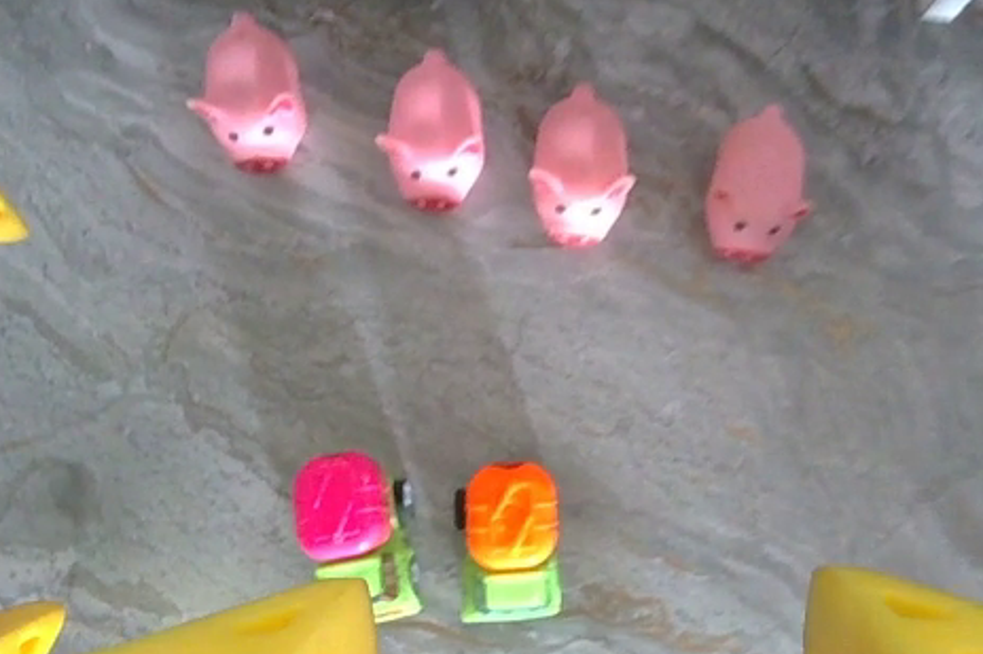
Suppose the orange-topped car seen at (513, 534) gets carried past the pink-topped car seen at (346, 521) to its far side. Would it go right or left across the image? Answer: Left
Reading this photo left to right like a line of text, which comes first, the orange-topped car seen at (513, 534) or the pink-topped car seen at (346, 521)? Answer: The pink-topped car
